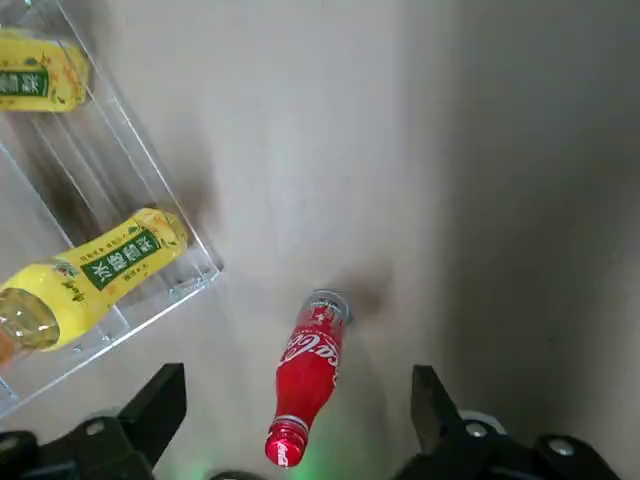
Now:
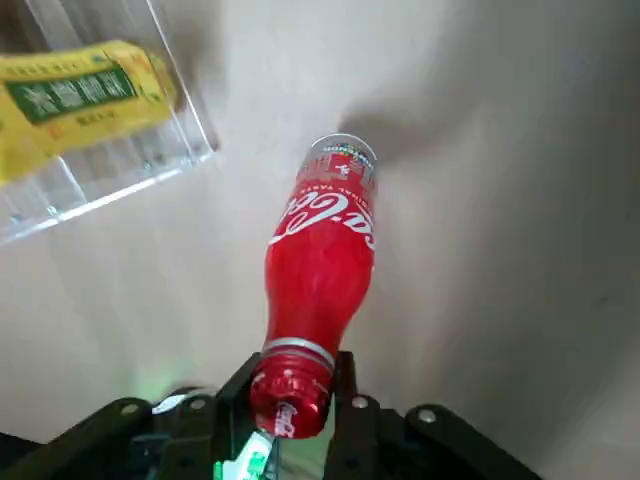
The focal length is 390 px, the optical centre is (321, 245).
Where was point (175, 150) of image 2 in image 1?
[190, 273]
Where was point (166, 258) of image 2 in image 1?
[193, 360]
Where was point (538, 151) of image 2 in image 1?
[460, 235]
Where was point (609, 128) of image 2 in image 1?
[505, 212]
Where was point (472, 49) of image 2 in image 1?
[392, 175]
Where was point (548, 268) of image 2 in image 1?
[498, 321]
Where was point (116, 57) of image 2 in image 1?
[144, 223]
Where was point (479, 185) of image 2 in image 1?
[425, 266]
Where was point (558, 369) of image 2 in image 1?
[537, 405]
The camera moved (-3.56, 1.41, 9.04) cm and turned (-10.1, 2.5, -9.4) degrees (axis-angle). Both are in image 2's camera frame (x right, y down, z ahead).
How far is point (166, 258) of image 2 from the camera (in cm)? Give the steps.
Same point in image 1: (193, 360)
Lens distortion: small
Corrected for the turn = (193, 360) rotated by (10.1, -2.5, 9.4) degrees = (167, 267)
Parallax in y = 267 − 258 = 9 px, too small to triangulate
Estimated depth ≈ 40.8 cm
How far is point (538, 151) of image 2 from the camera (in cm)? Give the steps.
Same point in image 1: (460, 235)
Lens distortion: small
Corrected for the turn = (460, 235) rotated by (10.1, -2.5, 9.4) degrees = (448, 188)
Parallax in x = 448 − 538 = -90 px
Pixels from centre = 448 − 321 = 127 px
Depth = (focal length × move right − pixels from centre × move ahead) / parallax = (390 × (-3.56) − 127 × 9.04) / (-90) = (-1388.4 − 1148.08) / (-90) = -2536.48 / (-90) = 28.2 cm
